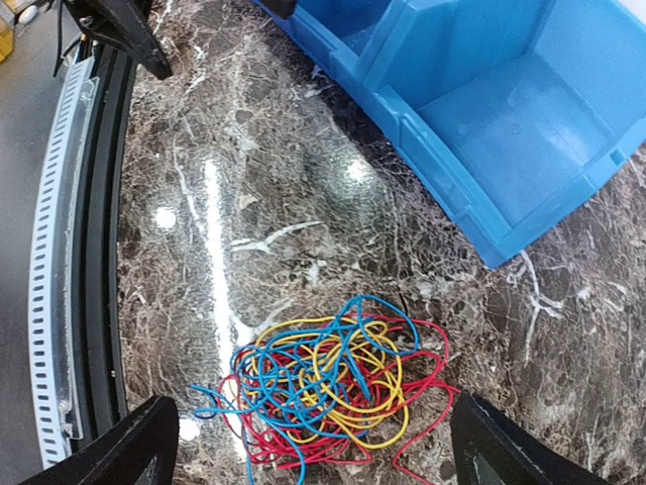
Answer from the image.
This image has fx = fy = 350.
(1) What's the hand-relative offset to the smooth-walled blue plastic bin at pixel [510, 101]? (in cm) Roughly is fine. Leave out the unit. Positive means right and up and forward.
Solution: [+18, +9, +23]
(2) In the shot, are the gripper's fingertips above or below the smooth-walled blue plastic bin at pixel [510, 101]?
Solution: below
